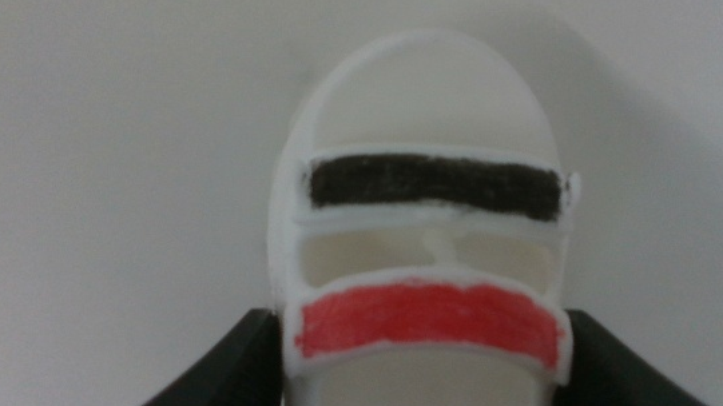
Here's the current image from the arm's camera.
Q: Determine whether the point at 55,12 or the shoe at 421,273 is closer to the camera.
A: The shoe at 421,273.
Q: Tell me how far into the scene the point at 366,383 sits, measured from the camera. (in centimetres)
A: 9.2 centimetres.
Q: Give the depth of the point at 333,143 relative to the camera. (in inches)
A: 4.0 inches.
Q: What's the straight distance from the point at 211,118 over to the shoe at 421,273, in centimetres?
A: 7.1 centimetres.
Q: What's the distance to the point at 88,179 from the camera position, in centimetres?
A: 14.0 centimetres.
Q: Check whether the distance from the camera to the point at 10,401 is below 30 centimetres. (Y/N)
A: Y.
